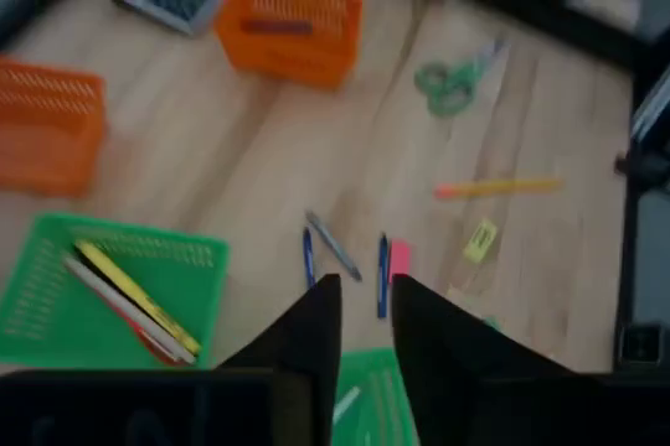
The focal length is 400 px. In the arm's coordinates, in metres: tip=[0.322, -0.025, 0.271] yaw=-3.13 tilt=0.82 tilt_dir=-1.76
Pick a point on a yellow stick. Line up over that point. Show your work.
Yellow stick: pixel (501, 186)
Going straight down, the gripper lands at: (281, 381)
Offset right in the image ~ 0.247 m
Offset up in the image ~ 0.221 m
Image right, in the arm's axes = (cos(yaw), sin(yaw)) = (cos(-3.13), sin(-3.13)) = (-1.000, -0.012)
Image up, in the arm's axes = (-sin(yaw), cos(yaw)) = (0.012, -1.000)
Move = offset right * image right + offset up * image up = 0.247 * (-1.000, -0.012) + 0.221 * (0.012, -1.000) = (-0.244, -0.224) m
New position = tip + move = (0.322, -0.025) + (-0.244, -0.224) = (0.078, -0.249) m
Distance to move = sqrt((-0.244)**2 + (-0.224)**2) = 0.331 m
Lined up before moving (within 0.02 m)? 0.331 >= 0.02, so no
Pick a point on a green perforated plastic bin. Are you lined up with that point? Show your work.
Green perforated plastic bin: pixel (57, 328)
Going straight down, the gripper lands at: (281, 381)
Offset right in the image ~ -0.190 m
Offset up in the image ~ 0.037 m
Image right, in the arm's axes = (cos(yaw), sin(yaw)) = (cos(-3.13), sin(-3.13)) = (-1.000, -0.012)
Image up, in the arm's axes = (-sin(yaw), cos(yaw)) = (0.012, -1.000)
Move = offset right * image right + offset up * image up = -0.190 * (-1.000, -0.012) + 0.037 * (0.012, -1.000) = (0.190, -0.035) m
New position = tip + move = (0.322, -0.025) + (0.190, -0.035) = (0.512, -0.060) m
Distance to move = sqrt(0.190**2 + (-0.035)**2) = 0.193 m
Lined up (within 0.02 m)? 0.193 >= 0.02, so no
